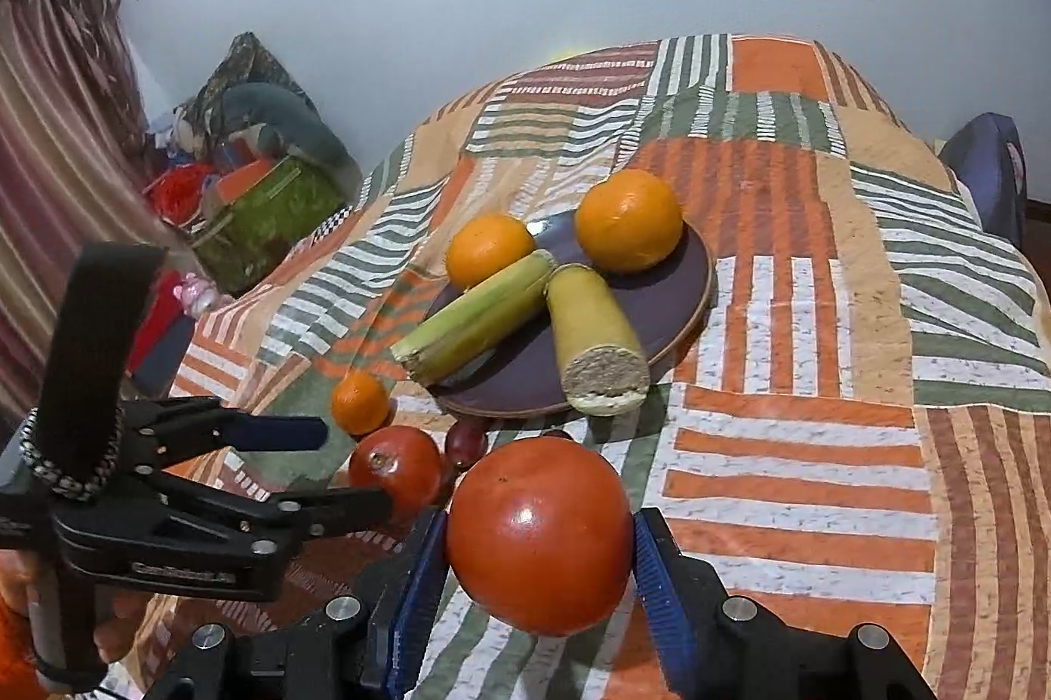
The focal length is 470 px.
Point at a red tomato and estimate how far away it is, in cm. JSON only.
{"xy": [539, 534], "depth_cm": 9.7}
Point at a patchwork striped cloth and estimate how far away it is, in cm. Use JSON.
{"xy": [813, 436], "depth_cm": 17.6}
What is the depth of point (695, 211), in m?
0.314
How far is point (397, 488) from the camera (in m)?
0.199
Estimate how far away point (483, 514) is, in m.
0.103
